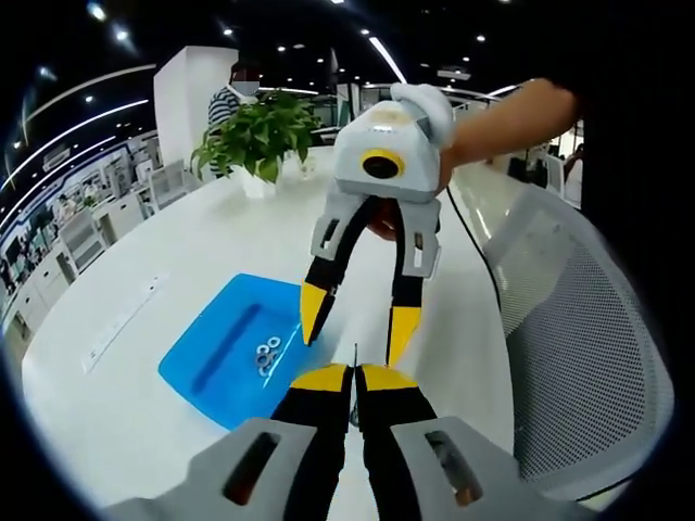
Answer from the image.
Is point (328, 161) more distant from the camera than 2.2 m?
no
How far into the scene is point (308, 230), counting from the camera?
roughly 0.472 m
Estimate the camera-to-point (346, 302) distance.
roughly 0.300 m
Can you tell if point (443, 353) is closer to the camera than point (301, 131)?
yes
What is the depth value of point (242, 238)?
roughly 0.463 m
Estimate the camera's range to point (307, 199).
roughly 0.634 m
